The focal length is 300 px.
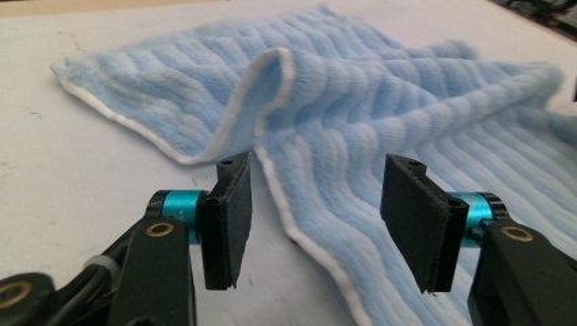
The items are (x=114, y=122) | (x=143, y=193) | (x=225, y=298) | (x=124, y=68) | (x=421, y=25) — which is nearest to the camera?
(x=225, y=298)

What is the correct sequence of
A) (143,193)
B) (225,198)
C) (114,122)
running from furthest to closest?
1. (114,122)
2. (143,193)
3. (225,198)

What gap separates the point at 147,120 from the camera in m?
0.169

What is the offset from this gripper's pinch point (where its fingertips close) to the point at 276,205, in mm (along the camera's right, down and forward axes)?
(-15, 14, 32)

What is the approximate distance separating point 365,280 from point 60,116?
7.08 inches

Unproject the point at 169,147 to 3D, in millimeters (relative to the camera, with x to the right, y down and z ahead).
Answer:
(-64, -9, 159)

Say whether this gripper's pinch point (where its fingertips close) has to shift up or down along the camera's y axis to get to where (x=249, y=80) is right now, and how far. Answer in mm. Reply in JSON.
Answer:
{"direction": "up", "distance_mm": 45}

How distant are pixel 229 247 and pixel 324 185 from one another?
0.281ft

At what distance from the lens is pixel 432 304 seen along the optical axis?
128mm

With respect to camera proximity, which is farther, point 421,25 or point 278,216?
point 421,25

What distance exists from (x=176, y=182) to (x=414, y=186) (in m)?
0.111

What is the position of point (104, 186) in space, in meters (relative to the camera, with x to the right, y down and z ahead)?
(-0.087, 0.011, 0.138)

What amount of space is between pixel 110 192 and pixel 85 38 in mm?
144

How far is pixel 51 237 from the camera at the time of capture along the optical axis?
0.390ft

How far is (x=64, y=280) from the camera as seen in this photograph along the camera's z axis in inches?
4.32

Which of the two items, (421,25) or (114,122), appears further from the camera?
(421,25)

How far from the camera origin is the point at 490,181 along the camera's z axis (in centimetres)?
18.4

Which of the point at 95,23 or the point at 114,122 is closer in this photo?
the point at 114,122

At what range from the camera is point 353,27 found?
299 mm

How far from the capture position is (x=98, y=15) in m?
0.236

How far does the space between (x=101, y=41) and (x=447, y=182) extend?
25.5cm

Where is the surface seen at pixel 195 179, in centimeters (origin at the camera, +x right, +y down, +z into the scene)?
(-4.7, 0.9, 14.9)

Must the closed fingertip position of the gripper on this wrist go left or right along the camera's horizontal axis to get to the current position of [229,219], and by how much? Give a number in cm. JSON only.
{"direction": "left", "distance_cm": 2.5}

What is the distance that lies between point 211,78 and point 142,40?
8.8 cm

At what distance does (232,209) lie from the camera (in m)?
0.077

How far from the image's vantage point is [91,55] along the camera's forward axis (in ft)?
0.655

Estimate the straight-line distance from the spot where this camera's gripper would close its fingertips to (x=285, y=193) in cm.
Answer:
3.4
